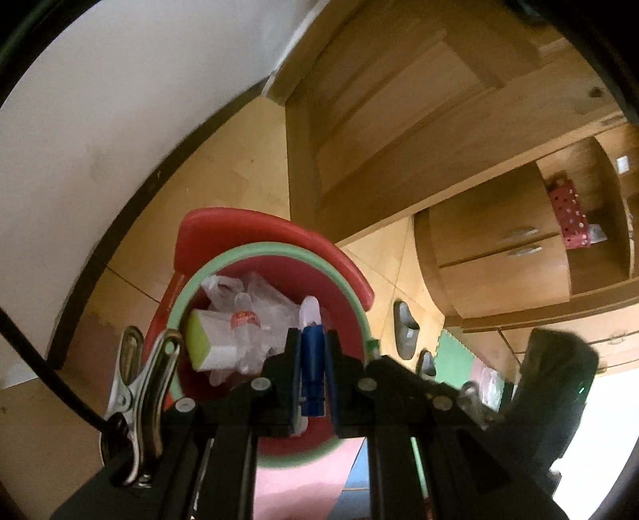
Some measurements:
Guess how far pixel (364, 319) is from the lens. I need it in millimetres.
Somewhere near 304 millimetres.
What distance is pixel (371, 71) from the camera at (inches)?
Estimated at 18.2 inches.
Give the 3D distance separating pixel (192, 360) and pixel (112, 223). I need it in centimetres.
It's about 50.2 centimetres.
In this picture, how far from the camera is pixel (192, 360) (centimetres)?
22.1 centimetres.
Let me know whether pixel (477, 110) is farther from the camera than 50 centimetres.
no
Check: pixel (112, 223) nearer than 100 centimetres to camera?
yes
